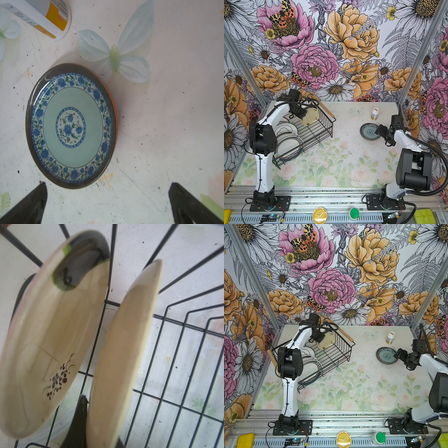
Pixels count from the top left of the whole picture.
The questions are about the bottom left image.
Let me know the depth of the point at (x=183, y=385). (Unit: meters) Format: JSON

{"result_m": 0.205}

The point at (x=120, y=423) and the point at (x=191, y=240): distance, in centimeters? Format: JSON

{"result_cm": 24.2}

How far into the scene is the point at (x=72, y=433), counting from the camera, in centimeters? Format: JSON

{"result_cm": 6.4}

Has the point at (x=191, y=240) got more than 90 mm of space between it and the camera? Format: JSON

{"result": true}

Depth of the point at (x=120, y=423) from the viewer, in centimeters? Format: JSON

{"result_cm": 5.3}

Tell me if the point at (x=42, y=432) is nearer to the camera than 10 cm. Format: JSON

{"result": false}

